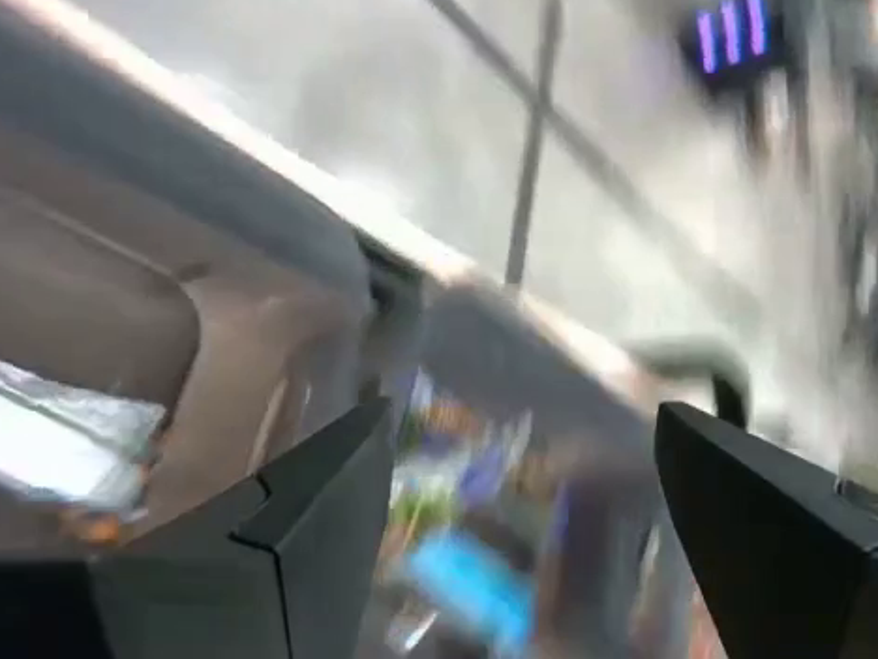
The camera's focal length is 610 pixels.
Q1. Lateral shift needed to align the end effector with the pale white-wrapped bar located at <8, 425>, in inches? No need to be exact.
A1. 6 inches to the left, more or less.

